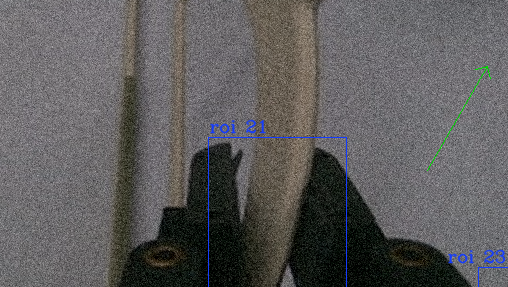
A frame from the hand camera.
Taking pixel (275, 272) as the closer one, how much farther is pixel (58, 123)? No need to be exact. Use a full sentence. Relative to the camera, pixel (58, 123) is deeper than pixel (275, 272) by 13 centimetres.
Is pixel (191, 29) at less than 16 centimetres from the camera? no
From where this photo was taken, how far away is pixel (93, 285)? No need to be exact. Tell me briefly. The distance between the lens and pixel (93, 285) is 17 centimetres.
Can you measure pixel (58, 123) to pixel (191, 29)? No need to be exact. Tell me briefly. The straight-line distance between pixel (58, 123) and pixel (191, 29) is 8 centimetres.
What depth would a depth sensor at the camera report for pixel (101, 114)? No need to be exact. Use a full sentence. The distance between the camera and pixel (101, 114) comes out to 22 centimetres.
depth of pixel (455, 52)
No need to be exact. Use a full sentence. In this image, the depth of pixel (455, 52) is roughly 23 centimetres.
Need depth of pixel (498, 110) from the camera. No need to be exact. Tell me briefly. The distance from the camera to pixel (498, 110) is 21 centimetres.
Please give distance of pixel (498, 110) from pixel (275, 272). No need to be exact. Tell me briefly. distance from pixel (498, 110) to pixel (275, 272) is roughly 16 centimetres
